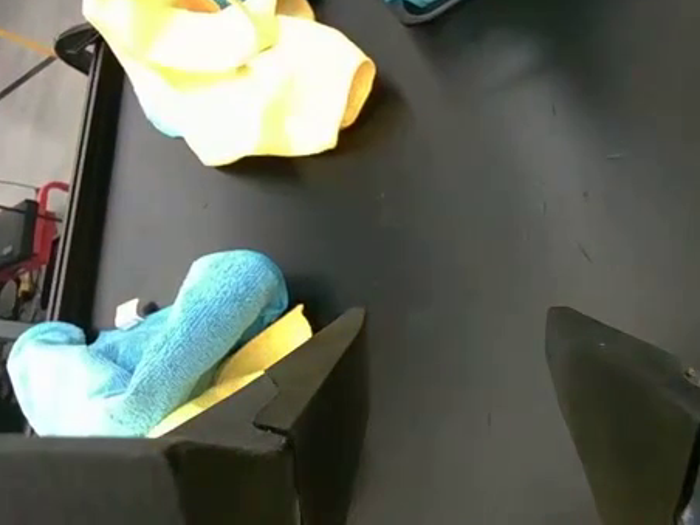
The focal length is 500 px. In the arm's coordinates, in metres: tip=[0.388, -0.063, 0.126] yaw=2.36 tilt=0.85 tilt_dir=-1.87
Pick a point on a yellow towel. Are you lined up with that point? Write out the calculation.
Yellow towel: pixel (287, 333)
Spot straight below the gripper: (579, 393)
Error right in the image: about -0.163 m
Error up in the image: about 0.042 m
Image right, in the arm's axes = (cos(yaw), sin(yaw)) = (cos(2.36), sin(2.36)) = (-0.710, 0.704)
Image up, in the arm's axes = (-sin(yaw), cos(yaw)) = (-0.704, -0.710)
Move = error right * image right + error up * image up = -0.163 * (-0.710, 0.704) + 0.042 * (-0.704, -0.710) = (0.086, -0.145) m
Target = tip + move = (0.388, -0.063) + (0.086, -0.145) = (0.474, -0.208) m
Length of the move = sqrt(0.086^2 + (-0.145)^2) = 0.169 m
Lined up (within 0.02 m)? 0.169 >= 0.02, so no
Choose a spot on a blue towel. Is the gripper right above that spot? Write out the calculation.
Blue towel: pixel (96, 391)
Spot straight below the gripper: (579, 393)
Error right in the image: about -0.234 m
Error up in the image: about 0.006 m
Image right, in the arm's axes = (cos(yaw), sin(yaw)) = (cos(2.36), sin(2.36)) = (-0.710, 0.704)
Image up, in the arm's axes = (-sin(yaw), cos(yaw)) = (-0.704, -0.710)
Move = error right * image right + error up * image up = -0.234 * (-0.710, 0.704) + 0.006 * (-0.704, -0.710) = (0.162, -0.169) m
Target = tip + move = (0.388, -0.063) + (0.162, -0.169) = (0.550, -0.232) m
Length of the move = sqrt(0.162^2 + (-0.169)^2) = 0.234 m
Lined up (within 0.02 m)? 0.234 >= 0.02, so no
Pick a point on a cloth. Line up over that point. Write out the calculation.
Cloth: pixel (251, 81)
Spot straight below the gripper: (579, 393)
Error right in the image: about -0.181 m
Error up in the image: about 0.208 m
Image right, in the arm's axes = (cos(yaw), sin(yaw)) = (cos(2.36), sin(2.36)) = (-0.710, 0.704)
Image up, in the arm's axes = (-sin(yaw), cos(yaw)) = (-0.704, -0.710)
Move = error right * image right + error up * image up = -0.181 * (-0.710, 0.704) + 0.208 * (-0.704, -0.710) = (-0.018, -0.275) m
Target = tip + move = (0.388, -0.063) + (-0.018, -0.275) = (0.370, -0.338) m
Length of the move = sqrt((-0.018)^2 + (-0.275)^2) = 0.276 m
Already lined up (within 0.02 m)? 0.276 >= 0.02, so no
